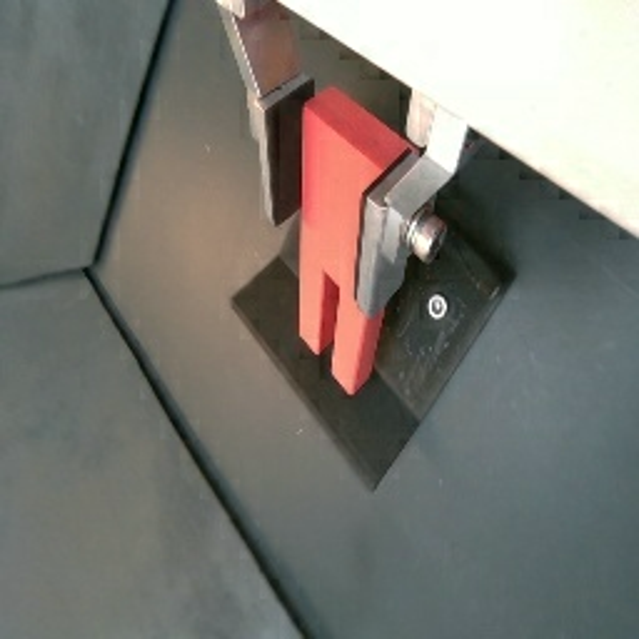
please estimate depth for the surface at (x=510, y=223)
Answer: 19 centimeters
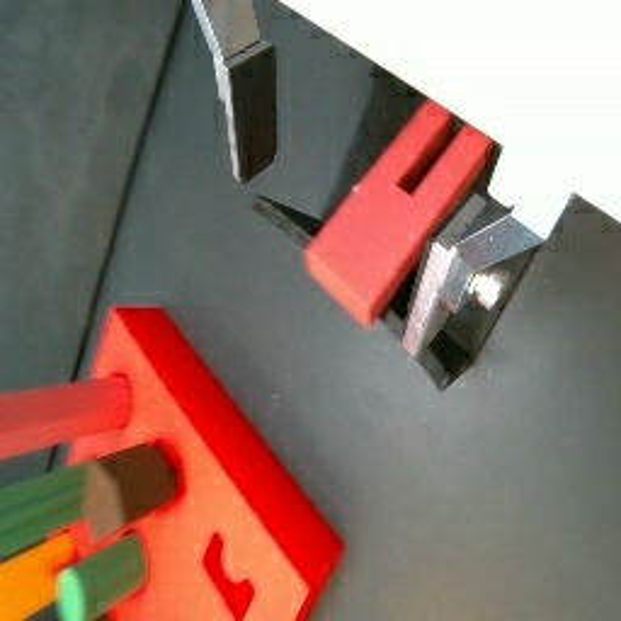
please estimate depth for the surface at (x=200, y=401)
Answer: 29 centimeters
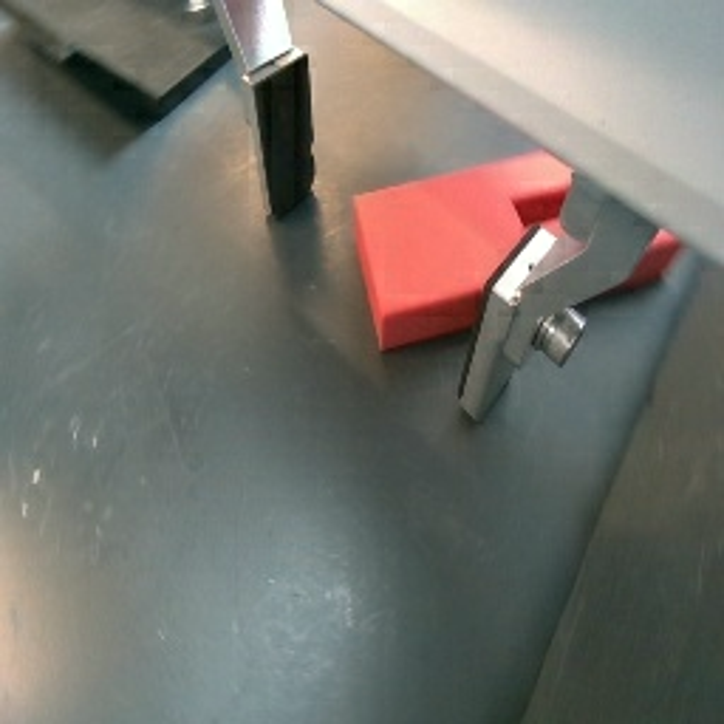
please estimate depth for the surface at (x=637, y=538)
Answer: 10 centimeters
